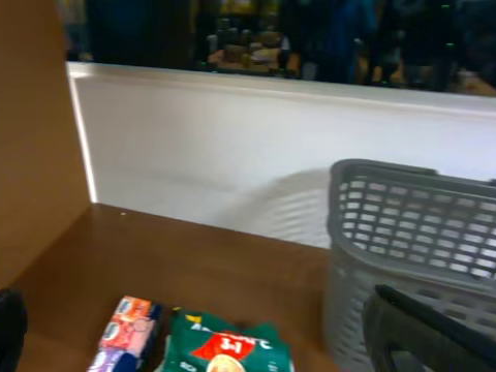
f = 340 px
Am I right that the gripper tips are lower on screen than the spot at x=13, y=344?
no

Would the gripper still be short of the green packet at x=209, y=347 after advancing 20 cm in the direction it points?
yes

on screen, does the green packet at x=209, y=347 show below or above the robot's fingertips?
below

